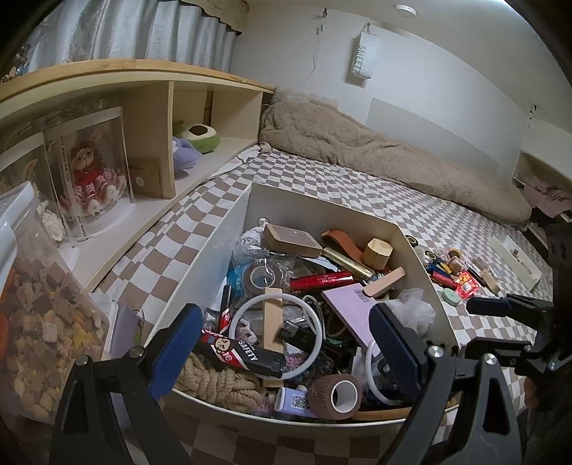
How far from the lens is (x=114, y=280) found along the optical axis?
253 mm

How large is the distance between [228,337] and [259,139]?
0.97 metres

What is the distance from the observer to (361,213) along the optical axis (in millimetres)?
344

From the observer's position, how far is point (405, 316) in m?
0.20

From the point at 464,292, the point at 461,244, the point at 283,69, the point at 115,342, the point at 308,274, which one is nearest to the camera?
the point at 115,342

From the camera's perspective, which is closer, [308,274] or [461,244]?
[308,274]

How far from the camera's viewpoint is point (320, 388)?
147 mm

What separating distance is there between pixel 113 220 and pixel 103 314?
261mm

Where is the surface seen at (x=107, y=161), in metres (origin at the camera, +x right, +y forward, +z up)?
(-0.345, 0.303, 0.165)

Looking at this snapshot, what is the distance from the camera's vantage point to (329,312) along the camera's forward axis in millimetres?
234

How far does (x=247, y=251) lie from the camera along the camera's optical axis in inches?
11.94

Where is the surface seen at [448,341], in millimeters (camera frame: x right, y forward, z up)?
(171, 164, -99)

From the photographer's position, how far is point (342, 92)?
102.8cm

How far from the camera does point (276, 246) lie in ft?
0.94

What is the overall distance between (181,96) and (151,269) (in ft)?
2.33

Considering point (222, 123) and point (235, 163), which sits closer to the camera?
point (235, 163)

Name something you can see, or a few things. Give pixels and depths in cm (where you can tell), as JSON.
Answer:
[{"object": "rope coil", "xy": [215, 379]}, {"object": "wooden shelf", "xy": [154, 107], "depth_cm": 29.4}, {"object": "white box", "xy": [222, 250]}, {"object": "white tray", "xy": [515, 261]}, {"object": "beige blanket", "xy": [375, 154], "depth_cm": 95.9}, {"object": "white ring", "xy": [275, 333]}]

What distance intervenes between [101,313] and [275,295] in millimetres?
168
